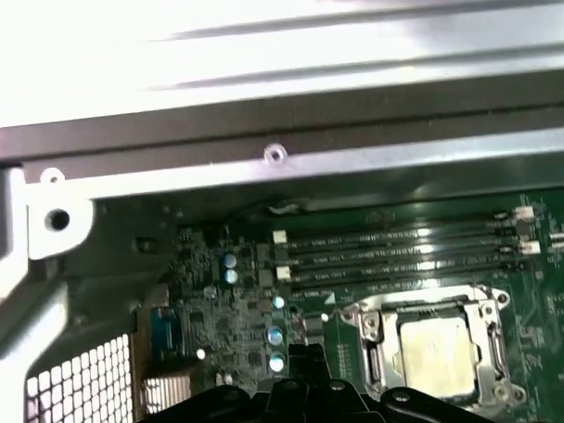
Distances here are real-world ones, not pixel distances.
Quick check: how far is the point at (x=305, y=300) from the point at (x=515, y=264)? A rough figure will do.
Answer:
13cm
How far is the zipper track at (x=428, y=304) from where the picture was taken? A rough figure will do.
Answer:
not found
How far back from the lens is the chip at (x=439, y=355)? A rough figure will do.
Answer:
21cm
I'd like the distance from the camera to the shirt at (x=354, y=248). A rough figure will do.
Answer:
no shirt in this image
